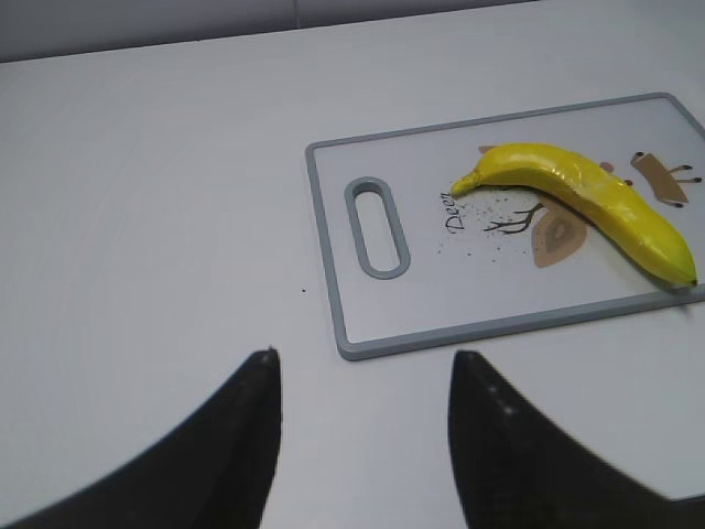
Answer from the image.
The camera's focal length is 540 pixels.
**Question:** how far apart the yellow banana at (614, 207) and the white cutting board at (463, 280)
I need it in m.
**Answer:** ~0.124 meters

